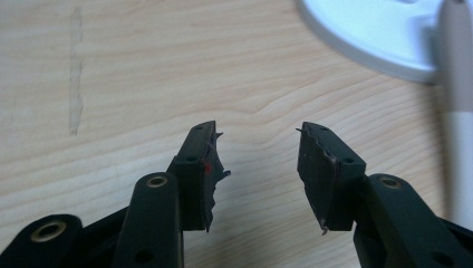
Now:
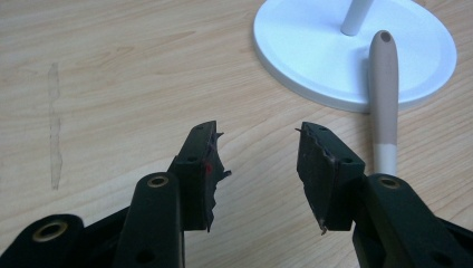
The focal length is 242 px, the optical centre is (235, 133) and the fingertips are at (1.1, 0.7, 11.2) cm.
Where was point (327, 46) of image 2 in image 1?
[383, 13]
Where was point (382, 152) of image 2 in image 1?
[458, 121]
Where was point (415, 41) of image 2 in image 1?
out of view
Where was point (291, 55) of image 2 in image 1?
[344, 17]
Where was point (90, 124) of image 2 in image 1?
[116, 70]
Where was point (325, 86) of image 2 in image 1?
[383, 51]
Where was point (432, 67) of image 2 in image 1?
out of view
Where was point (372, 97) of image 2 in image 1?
[442, 64]
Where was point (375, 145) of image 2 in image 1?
[449, 114]
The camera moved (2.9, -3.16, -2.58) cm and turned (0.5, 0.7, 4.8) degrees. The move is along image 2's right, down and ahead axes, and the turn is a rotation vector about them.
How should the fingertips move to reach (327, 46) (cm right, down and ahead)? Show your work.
Match in image 1: (383, 13)
Lens distortion: small
Corrected for the turn = (383, 13) rotated by (-0.5, -0.7, -4.8) degrees = (368, 5)
Shift in x = 368 - 327 = 41 px
Pixels from centre = 368 - 235 = 133 px
Depth = (focal length × move right - pixels from centre × move ahead) / shift = (242 × 2.9 - 133 × (-2.58)) / 41 = (701.8 - (-343.14)) / 41 = 1044.94 / 41 = 25.5 cm
Right of the camera = (x - centre x) × depth / focal length = (327 - 235) × 25.5 / 242 = 9.7 cm
Down from the camera = (y - centre y) × depth / focal length = (46 - 133) × 25.5 / 242 = -9.2 cm
Offset = (right, down, depth) - fingertips = (9.7, -9.2, 25.5) - (1.1, 0.7, 11.2) = (8.6, -9.9, 14.3) cm
Between the fingers? no
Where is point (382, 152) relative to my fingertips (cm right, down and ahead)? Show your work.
Match in image 1: (458, 121)
Lens distortion: small
Corrected for the turn = (458, 121) rotated by (-0.5, -0.7, -4.8) degrees = (451, 105)
Shift in x = 451 - 382 = 69 px
Pixels from centre = 451 - 235 = 216 px
Depth = (focal length × move right - pixels from centre × move ahead) / shift = (242 × 2.9 - 216 × (-2.58)) / 69 = (701.8 - (-557.28)) / 69 = 1259.08 / 69 = 18.2 cm
Right of the camera = (x - centre x) × depth / focal length = (382 - 235) × 18.2 / 242 = 11.1 cm
Down from the camera = (y - centre y) × depth / focal length = (152 - 133) × 18.2 / 242 = 1.4 cm
Offset = (right, down, depth) - fingertips = (11.1, 1.4, 18.2) - (1.1, 0.7, 11.2) = (10.0, 0.7, 7.0) cm
Between the fingers? no
